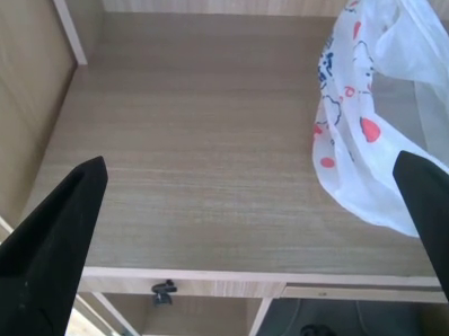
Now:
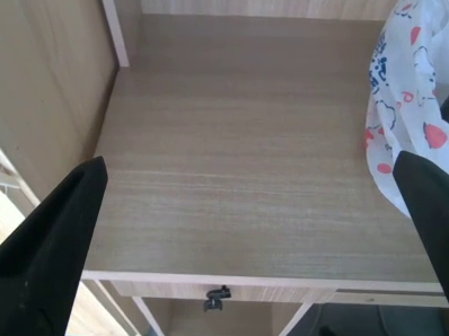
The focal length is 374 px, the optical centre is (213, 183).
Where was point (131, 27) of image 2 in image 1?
[89, 25]
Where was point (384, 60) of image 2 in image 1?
[330, 55]
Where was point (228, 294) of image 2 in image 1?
[173, 288]
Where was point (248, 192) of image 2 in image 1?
[195, 187]
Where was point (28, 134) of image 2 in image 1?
out of view
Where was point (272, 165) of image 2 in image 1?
[221, 160]
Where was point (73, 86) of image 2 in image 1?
[21, 83]
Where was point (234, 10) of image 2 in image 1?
[195, 8]
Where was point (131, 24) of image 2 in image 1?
[89, 22]
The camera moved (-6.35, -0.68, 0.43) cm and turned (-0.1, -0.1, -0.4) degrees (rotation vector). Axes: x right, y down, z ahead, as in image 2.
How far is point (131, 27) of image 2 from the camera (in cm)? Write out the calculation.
Match in image 1: (89, 25)
Lens distortion: small
Without the rotation = (89, 25) rotated by (0.1, 0.1, 0.4) degrees = (91, 23)
Disparity in x = 91 - 131 = -40 px
Pixels from centre = 91 - 213 = -122 px
Depth = (focal length * move right - pixels from centre * move ahead) / disparity = (374 * (-6.35) - (-122) * 0.43) / (-40) = (-2374.9 - (-52.46)) / (-40) = -2322.44 / (-40) = 58.1 cm
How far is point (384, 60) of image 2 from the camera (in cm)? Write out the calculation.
Match in image 1: (330, 55)
Lens distortion: small
Without the rotation = (330, 55) rotated by (0.1, 0.1, 0.4) degrees = (332, 55)
Disparity in x = 332 - 384 = -52 px
Pixels from centre = 332 - 213 = 119 px
Depth = (focal length * move right - pixels from centre * move ahead) / disparity = (374 * (-6.35) - 119 * 0.43) / (-52) = (-2374.9 - 51.17) / (-52) = -2426.07 / (-52) = 46.7 cm
